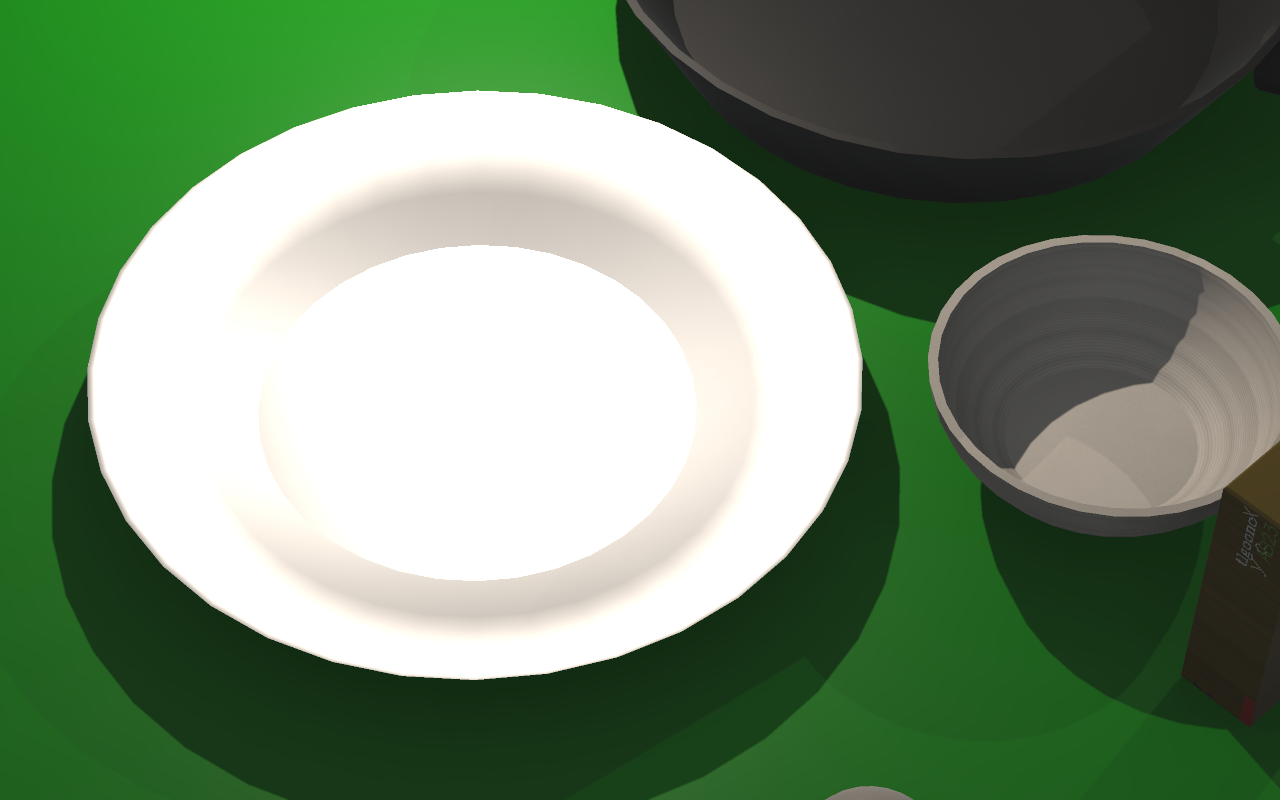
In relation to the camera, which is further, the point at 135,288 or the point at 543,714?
the point at 135,288

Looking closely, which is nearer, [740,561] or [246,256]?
[740,561]

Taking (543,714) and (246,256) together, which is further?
(246,256)

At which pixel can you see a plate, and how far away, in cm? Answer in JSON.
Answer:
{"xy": [474, 385], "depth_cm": 104.6}

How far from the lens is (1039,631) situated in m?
0.99

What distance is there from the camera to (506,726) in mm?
970

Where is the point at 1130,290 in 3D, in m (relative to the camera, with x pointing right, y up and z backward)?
(0.151, 0.034, -1.051)

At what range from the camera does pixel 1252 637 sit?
0.94 metres

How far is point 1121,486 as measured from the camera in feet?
3.36

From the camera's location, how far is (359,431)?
1034 mm

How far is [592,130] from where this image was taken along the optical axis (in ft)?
3.59

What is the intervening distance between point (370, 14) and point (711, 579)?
0.28 metres

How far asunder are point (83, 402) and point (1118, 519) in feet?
1.04

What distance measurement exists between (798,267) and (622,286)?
0.06 metres

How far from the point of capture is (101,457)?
3.283 feet

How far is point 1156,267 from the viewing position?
104.6 centimetres

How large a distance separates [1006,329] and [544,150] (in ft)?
0.53

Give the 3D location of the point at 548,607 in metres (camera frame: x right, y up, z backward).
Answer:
(-0.026, -0.060, -0.984)
